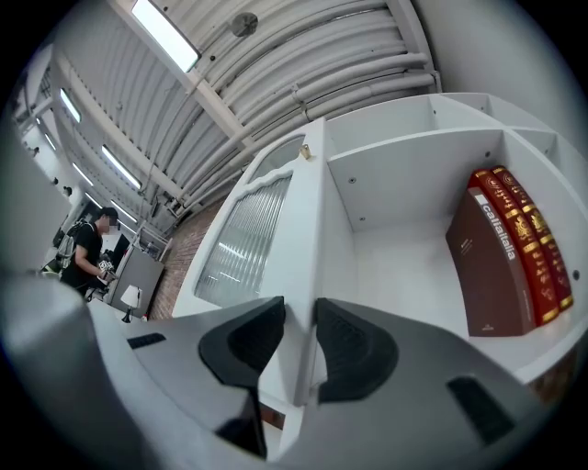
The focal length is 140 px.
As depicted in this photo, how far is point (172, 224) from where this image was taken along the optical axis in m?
2.771

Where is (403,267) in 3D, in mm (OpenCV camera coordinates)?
(250, 90, 273)

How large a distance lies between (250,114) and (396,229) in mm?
1694

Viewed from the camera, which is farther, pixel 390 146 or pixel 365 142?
pixel 365 142

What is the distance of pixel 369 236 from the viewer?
36.2 centimetres

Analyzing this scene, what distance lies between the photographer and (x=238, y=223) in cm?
25.7

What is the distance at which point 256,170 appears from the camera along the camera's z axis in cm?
39.9

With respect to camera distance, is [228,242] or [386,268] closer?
[228,242]

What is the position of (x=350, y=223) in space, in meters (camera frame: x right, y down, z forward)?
(0.143, -0.016, 0.360)

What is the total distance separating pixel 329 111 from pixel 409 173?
0.961 m

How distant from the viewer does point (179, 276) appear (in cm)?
113.2

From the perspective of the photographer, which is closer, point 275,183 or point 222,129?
point 275,183

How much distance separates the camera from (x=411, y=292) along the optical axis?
0.236m

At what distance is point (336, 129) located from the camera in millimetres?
435

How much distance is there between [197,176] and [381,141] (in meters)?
1.966

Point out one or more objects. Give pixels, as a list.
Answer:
- dark book [488, 266]
- ribbed glass panel [244, 244]

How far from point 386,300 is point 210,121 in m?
2.170

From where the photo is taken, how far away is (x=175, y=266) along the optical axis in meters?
1.396
